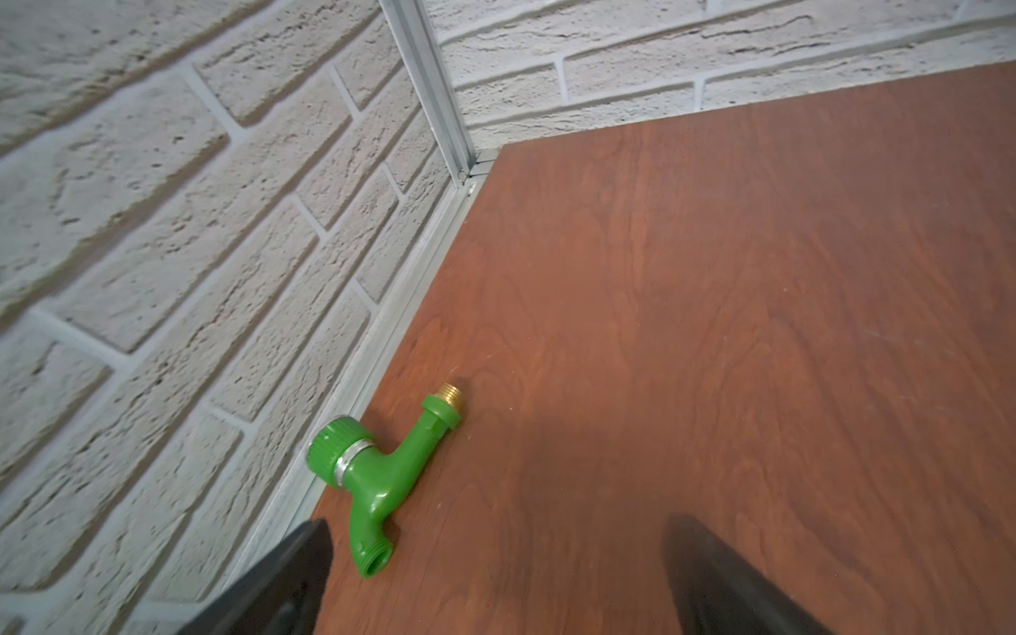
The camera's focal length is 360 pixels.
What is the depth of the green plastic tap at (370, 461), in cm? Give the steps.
Actual span ≈ 7.2 cm
Endpoints: (317, 434), (415, 484)
Span in the image = √((415 − 317)² + (484 − 434)²) = 110 px
Depth = focal length × actual span / span in the image = 360 × 7.2 / 110 = 23.6 cm
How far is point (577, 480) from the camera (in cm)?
19.8
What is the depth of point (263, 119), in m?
0.270
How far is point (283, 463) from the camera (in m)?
0.303
